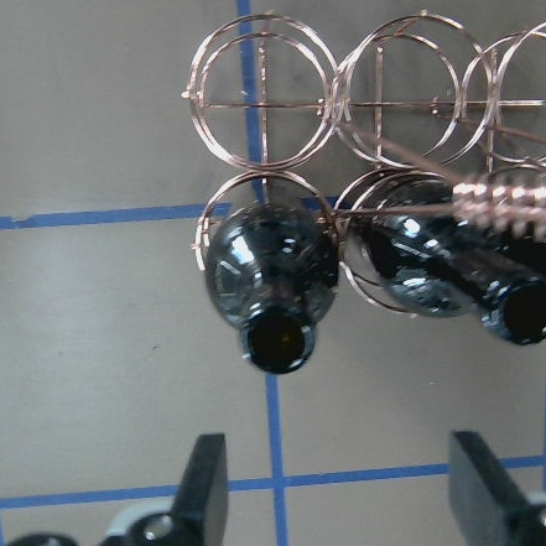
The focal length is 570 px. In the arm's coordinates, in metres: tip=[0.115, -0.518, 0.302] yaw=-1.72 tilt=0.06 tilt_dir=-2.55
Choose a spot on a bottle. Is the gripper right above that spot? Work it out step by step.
Bottle: pixel (270, 258)
Spot straight below the gripper: (295, 271)
Gap right in the image ≈ -0.019 m
Gap up in the image ≈ 0.039 m
Image right, in the arm's axes = (cos(yaw), sin(yaw)) = (cos(-1.72), sin(-1.72)) = (-0.149, -0.989)
Image up, in the arm's axes = (-sin(yaw), cos(yaw)) = (0.989, -0.149)
Move = gap right × image right + gap up × image up = -0.019 × (-0.149, -0.989) + 0.039 × (0.989, -0.149) = (0.041, 0.013) m
New position = tip + move = (0.115, -0.518) + (0.041, 0.013) = (0.156, -0.505) m
Length of the move = √(0.041² + 0.013²) = 0.043 m
Lined up (within 0.02 m)? 0.043 ≥ 0.02, so no
